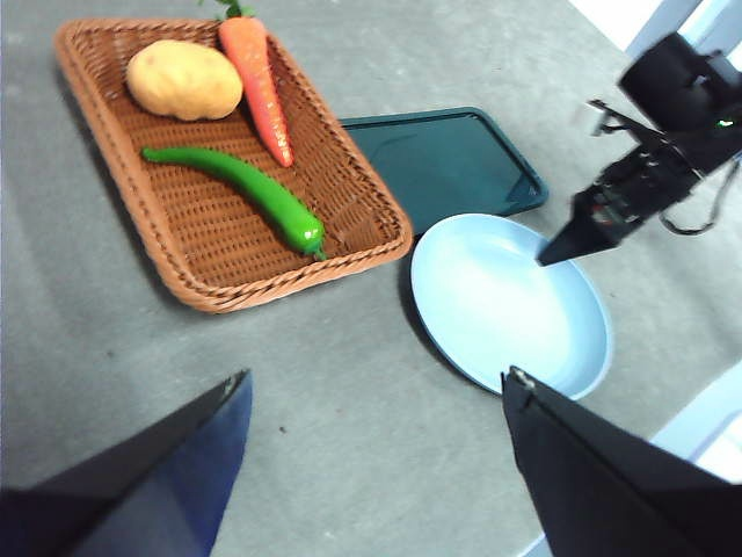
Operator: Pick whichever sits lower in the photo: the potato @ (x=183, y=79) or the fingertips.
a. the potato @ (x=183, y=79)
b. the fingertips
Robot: b
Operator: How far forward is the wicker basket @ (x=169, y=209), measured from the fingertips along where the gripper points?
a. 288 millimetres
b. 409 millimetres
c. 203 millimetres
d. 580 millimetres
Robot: a
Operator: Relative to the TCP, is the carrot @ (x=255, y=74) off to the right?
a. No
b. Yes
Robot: a
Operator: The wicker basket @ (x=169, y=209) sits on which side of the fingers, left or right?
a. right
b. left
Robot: b
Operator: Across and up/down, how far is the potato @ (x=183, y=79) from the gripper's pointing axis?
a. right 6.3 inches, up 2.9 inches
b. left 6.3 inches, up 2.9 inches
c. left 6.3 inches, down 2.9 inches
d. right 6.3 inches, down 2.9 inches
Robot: b
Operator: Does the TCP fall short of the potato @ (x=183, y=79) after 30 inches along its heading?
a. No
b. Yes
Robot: a
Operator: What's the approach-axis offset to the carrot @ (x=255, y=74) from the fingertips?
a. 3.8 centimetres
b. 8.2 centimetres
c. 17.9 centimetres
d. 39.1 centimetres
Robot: d
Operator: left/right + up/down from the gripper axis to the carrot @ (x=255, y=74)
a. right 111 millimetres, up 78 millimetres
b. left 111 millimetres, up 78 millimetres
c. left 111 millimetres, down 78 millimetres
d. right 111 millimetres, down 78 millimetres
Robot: b
